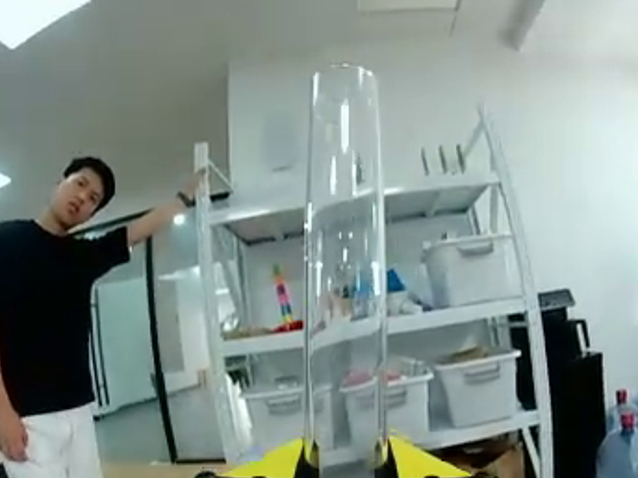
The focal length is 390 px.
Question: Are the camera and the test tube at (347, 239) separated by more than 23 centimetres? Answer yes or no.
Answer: no

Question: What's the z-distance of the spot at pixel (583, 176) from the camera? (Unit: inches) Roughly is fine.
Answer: Maybe 69 inches.

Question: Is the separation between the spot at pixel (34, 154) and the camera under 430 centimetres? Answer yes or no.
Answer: yes

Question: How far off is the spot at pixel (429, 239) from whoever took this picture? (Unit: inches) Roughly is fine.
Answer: Depth: 71 inches.

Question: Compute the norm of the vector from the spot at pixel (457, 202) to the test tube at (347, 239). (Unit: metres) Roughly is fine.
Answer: About 1.63 metres.

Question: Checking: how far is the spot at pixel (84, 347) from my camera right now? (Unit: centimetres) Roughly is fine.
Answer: Maybe 107 centimetres.

